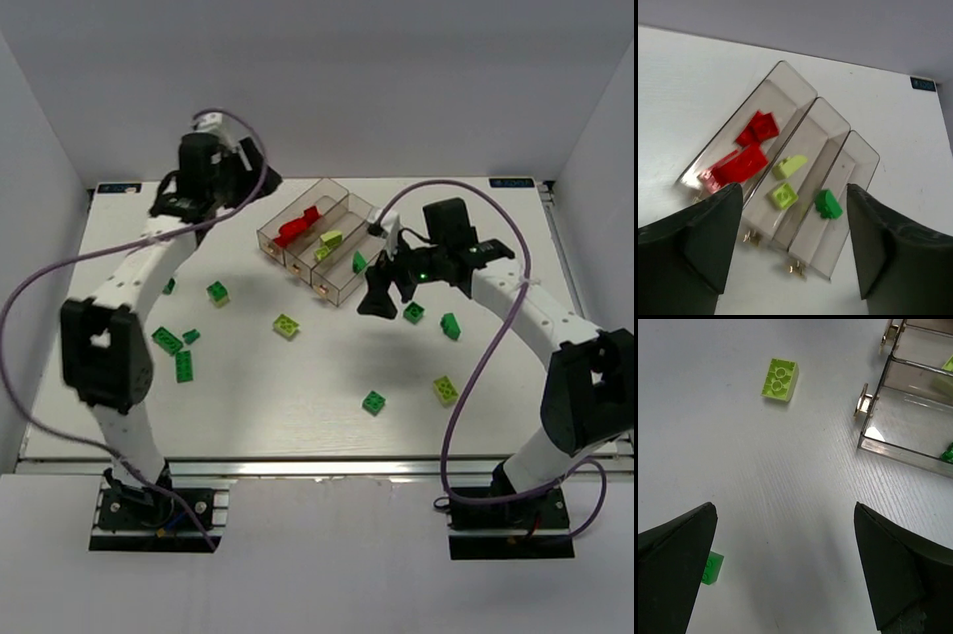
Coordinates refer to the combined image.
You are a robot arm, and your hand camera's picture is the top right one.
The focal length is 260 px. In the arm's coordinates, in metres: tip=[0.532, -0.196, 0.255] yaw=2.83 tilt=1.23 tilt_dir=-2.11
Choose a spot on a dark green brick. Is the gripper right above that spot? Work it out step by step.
Dark green brick: pixel (827, 205)
Going straight down, the gripper lands at: (705, 214)
Error right in the picture ≈ 0.176 m
Error up in the picture ≈ 0.019 m
Picture right, in the arm's axes = (cos(yaw), sin(yaw)) = (cos(2.83), sin(2.83)) = (-0.952, 0.307)
Picture up, in the arm's axes = (-sin(yaw), cos(yaw)) = (-0.307, -0.952)
Move = error right * picture right + error up * picture up = 0.176 * (-0.952, 0.307) + 0.019 * (-0.307, -0.952) = (-0.173, 0.036) m
Target = tip + move = (0.532, -0.196) + (-0.173, 0.036) = (0.359, -0.160) m
Distance to move = sqrt((-0.173)^2 + 0.036^2) = 0.177 m
Lined up (within 0.02 m)? 0.177 >= 0.02, so no
